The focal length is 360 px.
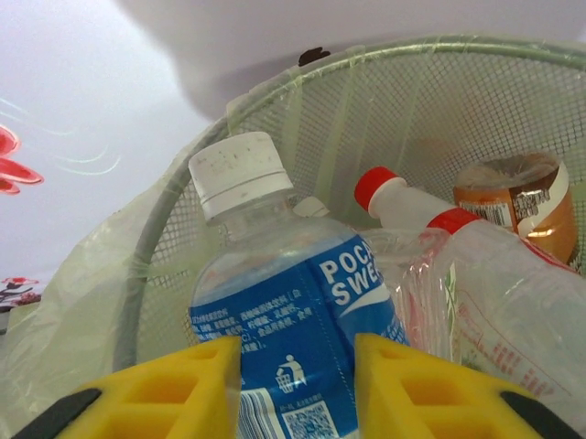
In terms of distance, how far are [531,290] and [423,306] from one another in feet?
0.144

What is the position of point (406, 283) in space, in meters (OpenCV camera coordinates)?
(0.054, 0.030, 0.170)

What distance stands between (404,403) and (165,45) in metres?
0.249

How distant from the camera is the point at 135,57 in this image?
0.777 feet

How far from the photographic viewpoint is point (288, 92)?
8.06 inches

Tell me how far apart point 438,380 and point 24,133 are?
1.019 feet

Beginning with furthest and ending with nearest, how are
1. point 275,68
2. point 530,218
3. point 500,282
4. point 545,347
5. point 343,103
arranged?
point 275,68
point 343,103
point 530,218
point 500,282
point 545,347

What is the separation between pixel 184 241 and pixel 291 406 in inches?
6.52

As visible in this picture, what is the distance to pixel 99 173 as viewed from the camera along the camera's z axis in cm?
31.1

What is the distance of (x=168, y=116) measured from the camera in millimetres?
281

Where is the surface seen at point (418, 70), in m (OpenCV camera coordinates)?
(0.071, -0.084, 0.202)

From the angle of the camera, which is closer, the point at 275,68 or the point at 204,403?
the point at 204,403

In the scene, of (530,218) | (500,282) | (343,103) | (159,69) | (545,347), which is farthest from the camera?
(159,69)

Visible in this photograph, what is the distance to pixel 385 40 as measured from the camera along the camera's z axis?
274 millimetres

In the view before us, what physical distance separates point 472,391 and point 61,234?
0.403 meters

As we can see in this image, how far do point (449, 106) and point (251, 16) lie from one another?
0.455ft

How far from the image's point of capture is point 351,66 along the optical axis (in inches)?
7.86

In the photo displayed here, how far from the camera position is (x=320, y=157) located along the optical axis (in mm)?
233

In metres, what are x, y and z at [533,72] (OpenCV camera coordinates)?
(0.122, -0.074, 0.180)

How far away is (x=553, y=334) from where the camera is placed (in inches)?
5.28

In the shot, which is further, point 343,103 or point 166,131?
point 166,131

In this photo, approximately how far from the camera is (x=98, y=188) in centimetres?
32.5

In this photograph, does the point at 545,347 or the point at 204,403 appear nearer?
the point at 204,403
